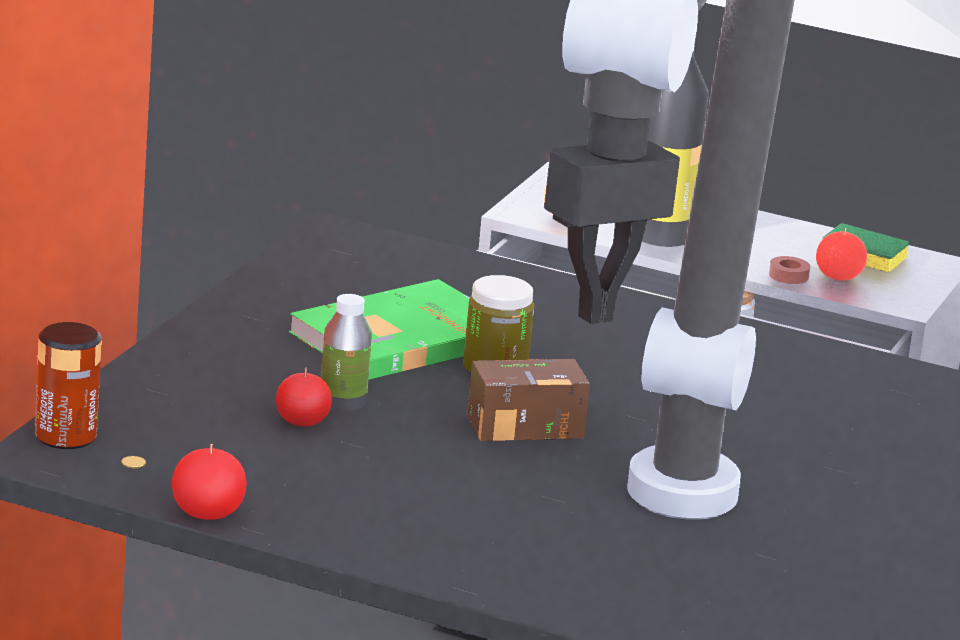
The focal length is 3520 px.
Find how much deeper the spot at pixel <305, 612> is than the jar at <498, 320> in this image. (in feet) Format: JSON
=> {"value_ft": 4.8}
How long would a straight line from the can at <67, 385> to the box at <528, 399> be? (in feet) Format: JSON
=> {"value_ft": 1.7}
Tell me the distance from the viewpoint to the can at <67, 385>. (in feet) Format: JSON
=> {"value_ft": 12.1}
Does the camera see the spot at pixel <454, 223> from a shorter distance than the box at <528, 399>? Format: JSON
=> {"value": false}
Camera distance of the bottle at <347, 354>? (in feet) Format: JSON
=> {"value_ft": 12.6}
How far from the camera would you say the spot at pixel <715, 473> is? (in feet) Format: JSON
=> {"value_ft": 12.2}
